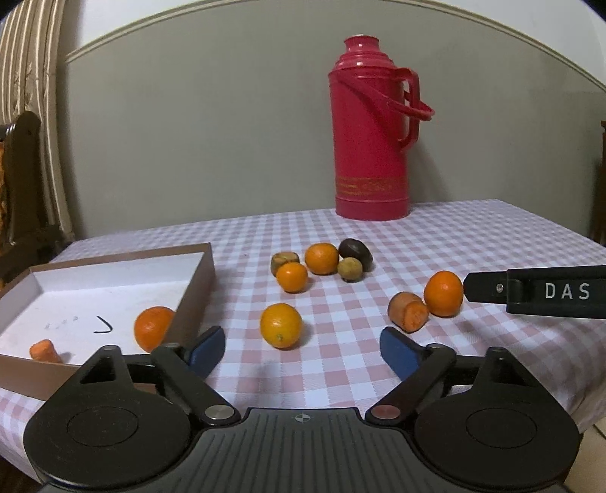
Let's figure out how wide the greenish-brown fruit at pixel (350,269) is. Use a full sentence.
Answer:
The width across the greenish-brown fruit at pixel (350,269) works out to 0.027 metres.
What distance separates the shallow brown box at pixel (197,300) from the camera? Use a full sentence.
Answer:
From where the picture was taken, the shallow brown box at pixel (197,300) is about 0.239 metres away.
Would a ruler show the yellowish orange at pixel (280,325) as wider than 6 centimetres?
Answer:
no
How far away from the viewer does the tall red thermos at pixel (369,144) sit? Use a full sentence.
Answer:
From where the picture was taken, the tall red thermos at pixel (369,144) is about 0.451 metres away.
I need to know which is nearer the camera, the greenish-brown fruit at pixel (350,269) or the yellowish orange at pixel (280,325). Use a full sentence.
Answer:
Measured from the camera, the closer of the greenish-brown fruit at pixel (350,269) and the yellowish orange at pixel (280,325) is the yellowish orange.
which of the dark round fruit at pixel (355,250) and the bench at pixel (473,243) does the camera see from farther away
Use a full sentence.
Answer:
When the dark round fruit at pixel (355,250) and the bench at pixel (473,243) are compared by camera distance, the farther is the bench.
